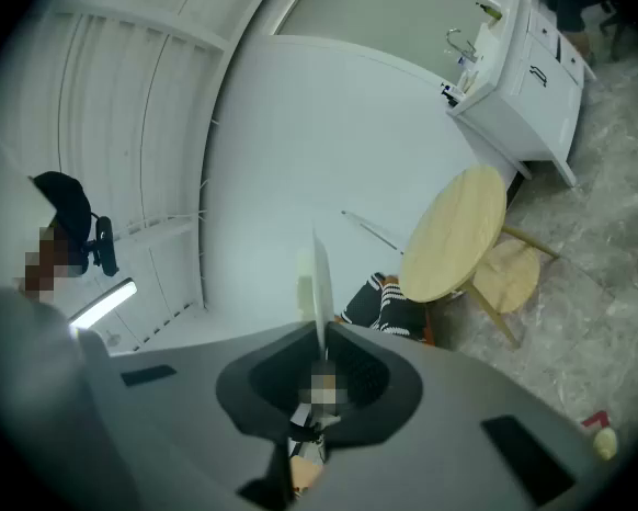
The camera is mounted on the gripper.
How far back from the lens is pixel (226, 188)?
1464 millimetres, roughly.
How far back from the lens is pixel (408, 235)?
1114 millimetres, roughly.
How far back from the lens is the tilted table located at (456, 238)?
406 millimetres, roughly.
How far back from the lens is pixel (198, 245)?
2047 millimetres, roughly.
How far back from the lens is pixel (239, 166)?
1309 millimetres, roughly.
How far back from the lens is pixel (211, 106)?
1014 millimetres, roughly.
